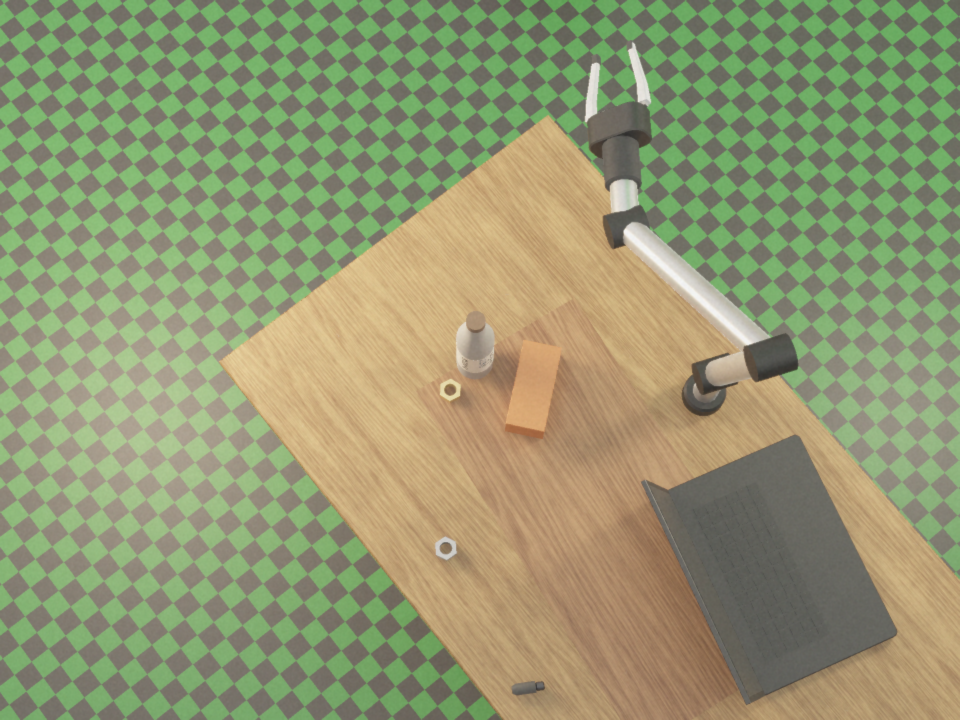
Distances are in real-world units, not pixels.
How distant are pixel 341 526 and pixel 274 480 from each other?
0.549 ft

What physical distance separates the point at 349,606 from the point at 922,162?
1543 millimetres

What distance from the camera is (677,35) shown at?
362.9 centimetres

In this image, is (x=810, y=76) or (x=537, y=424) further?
(x=810, y=76)

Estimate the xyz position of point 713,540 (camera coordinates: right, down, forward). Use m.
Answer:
(0.370, 0.286, 2.618)

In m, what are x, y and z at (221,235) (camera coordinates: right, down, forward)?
(-0.547, -0.264, 3.494)

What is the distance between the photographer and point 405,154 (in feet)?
11.639

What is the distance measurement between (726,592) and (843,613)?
18.5cm

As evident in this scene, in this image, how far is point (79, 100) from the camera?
11.728 feet

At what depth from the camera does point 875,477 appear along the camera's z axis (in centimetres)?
336.5

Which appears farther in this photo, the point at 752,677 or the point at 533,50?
the point at 533,50

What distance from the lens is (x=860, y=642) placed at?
2.577m

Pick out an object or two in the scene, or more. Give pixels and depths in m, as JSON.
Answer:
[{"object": "nut", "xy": [442, 542], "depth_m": 2.609}, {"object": "plug", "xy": [527, 687], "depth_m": 2.548}]

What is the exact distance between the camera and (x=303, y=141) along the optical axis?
3.554 meters

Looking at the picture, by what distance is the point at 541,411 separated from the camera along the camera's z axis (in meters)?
2.631

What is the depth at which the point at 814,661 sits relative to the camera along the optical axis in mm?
2569

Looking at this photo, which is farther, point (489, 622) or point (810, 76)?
point (810, 76)

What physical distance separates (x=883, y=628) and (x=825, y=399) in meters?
0.896
